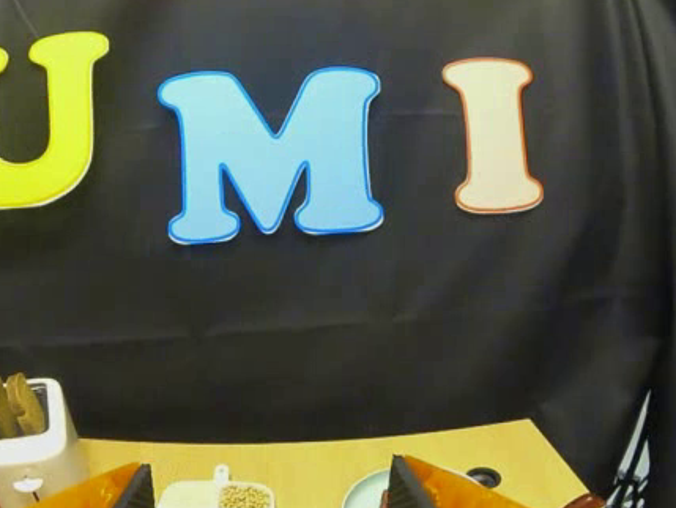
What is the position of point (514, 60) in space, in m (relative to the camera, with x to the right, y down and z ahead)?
(0.322, -0.384, 0.807)

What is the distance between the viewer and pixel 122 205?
70.9cm

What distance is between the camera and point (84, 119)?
26.09 inches

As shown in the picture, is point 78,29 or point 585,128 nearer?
point 78,29

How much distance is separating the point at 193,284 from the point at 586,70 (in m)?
0.845

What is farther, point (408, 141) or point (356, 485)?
point (408, 141)

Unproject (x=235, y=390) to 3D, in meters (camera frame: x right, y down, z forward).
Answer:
(-0.165, 0.256, 0.798)

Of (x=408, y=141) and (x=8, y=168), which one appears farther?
(x=408, y=141)

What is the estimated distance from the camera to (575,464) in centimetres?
90.6

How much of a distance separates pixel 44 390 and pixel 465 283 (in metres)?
0.679

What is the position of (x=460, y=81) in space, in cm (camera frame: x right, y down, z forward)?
(21.2, -32.4, 79.2)

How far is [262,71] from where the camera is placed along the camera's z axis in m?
0.724

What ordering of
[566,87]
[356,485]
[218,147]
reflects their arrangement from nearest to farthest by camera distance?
[356,485]
[218,147]
[566,87]

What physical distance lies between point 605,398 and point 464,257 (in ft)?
1.504

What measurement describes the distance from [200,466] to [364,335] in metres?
0.352

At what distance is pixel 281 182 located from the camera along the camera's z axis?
75.9 cm

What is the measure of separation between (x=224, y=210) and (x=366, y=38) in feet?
1.269

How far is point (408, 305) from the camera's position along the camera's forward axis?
2.729ft

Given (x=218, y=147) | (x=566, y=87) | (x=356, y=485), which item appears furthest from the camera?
(x=566, y=87)

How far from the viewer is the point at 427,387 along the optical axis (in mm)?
862

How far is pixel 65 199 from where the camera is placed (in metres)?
0.685

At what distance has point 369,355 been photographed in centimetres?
83.4
